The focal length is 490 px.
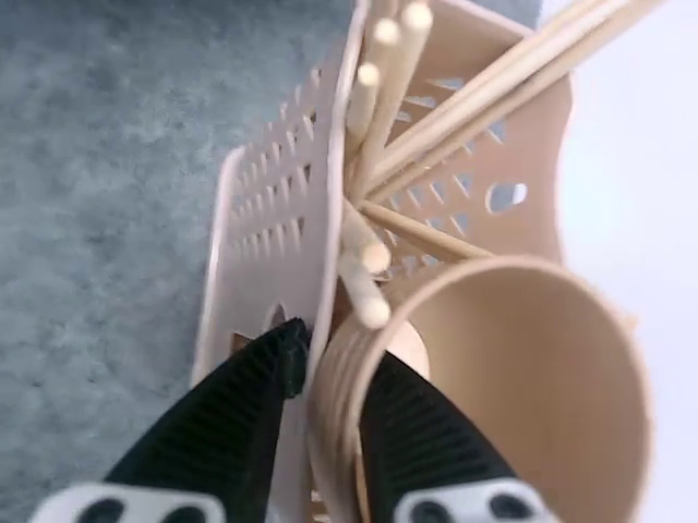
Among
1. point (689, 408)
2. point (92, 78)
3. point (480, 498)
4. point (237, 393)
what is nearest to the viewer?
point (480, 498)

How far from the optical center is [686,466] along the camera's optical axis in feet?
1.255

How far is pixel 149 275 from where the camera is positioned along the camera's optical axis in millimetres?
259

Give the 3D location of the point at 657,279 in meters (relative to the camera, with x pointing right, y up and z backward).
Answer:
(0.247, -0.019, -0.392)

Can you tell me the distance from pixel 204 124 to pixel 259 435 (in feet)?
0.698

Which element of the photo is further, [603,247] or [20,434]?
[603,247]

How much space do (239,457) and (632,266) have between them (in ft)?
1.336

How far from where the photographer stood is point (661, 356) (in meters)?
0.393

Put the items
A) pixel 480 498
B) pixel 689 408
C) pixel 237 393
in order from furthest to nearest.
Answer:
pixel 689 408 > pixel 237 393 > pixel 480 498

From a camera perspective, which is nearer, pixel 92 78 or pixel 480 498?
pixel 480 498

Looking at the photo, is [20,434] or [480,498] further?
[20,434]

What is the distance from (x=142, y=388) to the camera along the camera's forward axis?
0.875ft

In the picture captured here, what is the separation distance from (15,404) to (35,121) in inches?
5.00

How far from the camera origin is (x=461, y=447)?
0.292 feet

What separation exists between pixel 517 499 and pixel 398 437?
0.023 m

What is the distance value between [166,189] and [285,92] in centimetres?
9.5

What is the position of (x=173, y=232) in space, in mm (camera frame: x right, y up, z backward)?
(-90, 12, -264)

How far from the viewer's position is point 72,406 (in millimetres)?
243

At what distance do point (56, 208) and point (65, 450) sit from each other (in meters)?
0.119

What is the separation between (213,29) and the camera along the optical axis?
10.34 inches

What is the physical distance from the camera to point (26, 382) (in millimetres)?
227

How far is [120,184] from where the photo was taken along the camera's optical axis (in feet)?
0.792

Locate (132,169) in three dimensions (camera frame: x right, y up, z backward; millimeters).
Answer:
(-104, 42, -245)
